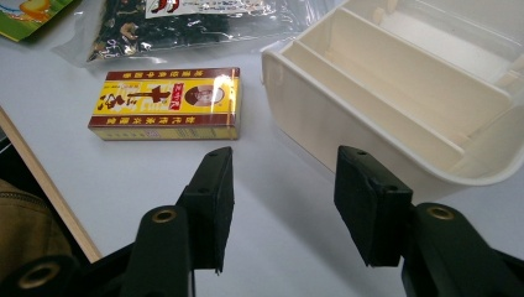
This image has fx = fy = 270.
Does the box at (169, 103) surpass 0.03 meters in width?
Answer:
yes
Give the true size of the box at (169, 103) along its longest axis. Report lengths in metres. Leave out the unit.
Answer:
0.121
Camera distance of the box at (169, 103) (metres)? Leave out the unit.
Answer:
0.218
